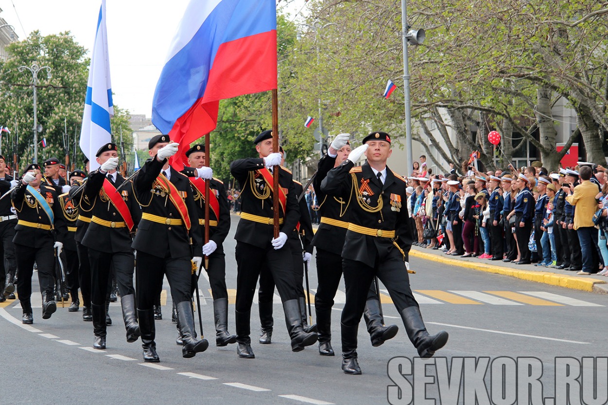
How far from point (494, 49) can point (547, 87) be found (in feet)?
39.2

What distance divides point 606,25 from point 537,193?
565 cm

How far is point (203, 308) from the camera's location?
83.0 feet

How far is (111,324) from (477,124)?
51269 millimetres

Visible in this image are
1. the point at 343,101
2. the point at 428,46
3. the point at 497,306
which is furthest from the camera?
the point at 343,101

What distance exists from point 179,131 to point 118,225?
153 centimetres

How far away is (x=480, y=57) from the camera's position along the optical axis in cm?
4201

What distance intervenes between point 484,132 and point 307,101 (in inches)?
285

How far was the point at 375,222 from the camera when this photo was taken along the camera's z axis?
15.4 m

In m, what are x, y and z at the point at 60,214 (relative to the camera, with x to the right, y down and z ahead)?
(-3.34, 0.16, 25.31)

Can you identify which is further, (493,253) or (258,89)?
(493,253)

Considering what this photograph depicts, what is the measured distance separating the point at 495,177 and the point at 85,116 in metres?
19.8

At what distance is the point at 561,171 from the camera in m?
35.7

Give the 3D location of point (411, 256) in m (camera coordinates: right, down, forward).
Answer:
(2.78, 1.39, 47.74)

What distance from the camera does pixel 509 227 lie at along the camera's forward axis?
3873 cm

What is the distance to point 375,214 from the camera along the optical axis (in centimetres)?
1544

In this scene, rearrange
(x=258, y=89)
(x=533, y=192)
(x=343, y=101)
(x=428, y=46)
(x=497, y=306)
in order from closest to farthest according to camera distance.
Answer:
(x=258, y=89), (x=497, y=306), (x=533, y=192), (x=428, y=46), (x=343, y=101)

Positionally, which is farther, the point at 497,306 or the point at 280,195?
the point at 497,306

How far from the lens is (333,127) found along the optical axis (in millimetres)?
75099

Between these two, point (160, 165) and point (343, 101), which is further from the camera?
point (343, 101)

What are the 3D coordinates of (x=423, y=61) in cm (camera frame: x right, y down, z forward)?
(332, -390, 5124)

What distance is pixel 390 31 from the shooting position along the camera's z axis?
2087 inches

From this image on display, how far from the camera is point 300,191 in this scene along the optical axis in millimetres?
18496
